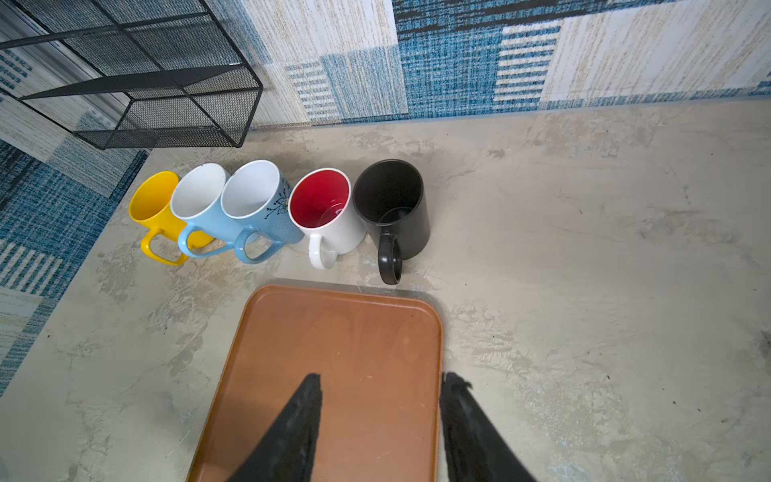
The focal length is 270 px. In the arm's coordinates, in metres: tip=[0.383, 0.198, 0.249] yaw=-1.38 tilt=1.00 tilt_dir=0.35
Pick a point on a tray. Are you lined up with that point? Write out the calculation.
Tray: at (368, 340)
Where the gripper would land, going straight down: (430, 398)
Error right in the picture ≈ -0.069 m
Error up in the picture ≈ 0.057 m
Picture right, in the arm's axes = (cos(yaw), sin(yaw)) = (cos(-1.38), sin(-1.38)) = (0.190, -0.982)
Picture up, in the arm's axes = (-sin(yaw), cos(yaw)) = (0.982, 0.190)
Move = error right × picture right + error up × picture up = -0.069 × (0.190, -0.982) + 0.057 × (0.982, 0.190) = (0.043, 0.079) m
Goal = tip + move = (0.383, 0.198) + (0.043, 0.079) = (0.426, 0.277) m
Length of the move = √(0.043² + 0.079²) = 0.090 m
Lined up (within 0.02 m)? 0.090 ≥ 0.02, so no
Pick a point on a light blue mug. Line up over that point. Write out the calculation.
Light blue mug: at (255, 193)
Where the gripper would land, going straight down: (430, 398)
Error right in the picture ≈ -0.216 m
Error up in the picture ≈ 0.238 m
Picture right, in the arm's axes = (cos(yaw), sin(yaw)) = (cos(-1.38), sin(-1.38)) = (0.190, -0.982)
Picture up, in the arm's axes = (-sin(yaw), cos(yaw)) = (0.982, 0.190)
Move = error right × picture right + error up × picture up = -0.216 × (0.190, -0.982) + 0.238 × (0.982, 0.190) = (0.193, 0.257) m
Goal = tip + move = (0.383, 0.198) + (0.193, 0.257) = (0.576, 0.455) m
Length of the move = √(0.193² + 0.257²) = 0.321 m
Lined up before the move (within 0.02 m)? 0.321 ≥ 0.02, so no
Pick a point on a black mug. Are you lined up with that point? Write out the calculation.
Black mug: at (378, 193)
Where the gripper would land, going straight down: (430, 398)
Error right in the picture ≈ -0.041 m
Error up in the picture ≈ 0.216 m
Picture right, in the arm's axes = (cos(yaw), sin(yaw)) = (cos(-1.38), sin(-1.38)) = (0.190, -0.982)
Picture up, in the arm's axes = (-sin(yaw), cos(yaw)) = (0.982, 0.190)
Move = error right × picture right + error up × picture up = -0.041 × (0.190, -0.982) + 0.216 × (0.982, 0.190) = (0.204, 0.081) m
Goal = tip + move = (0.383, 0.198) + (0.204, 0.081) = (0.587, 0.279) m
Length of the move = √(0.204² + 0.081²) = 0.219 m
Lined up (within 0.02 m)? 0.219 ≥ 0.02, so no
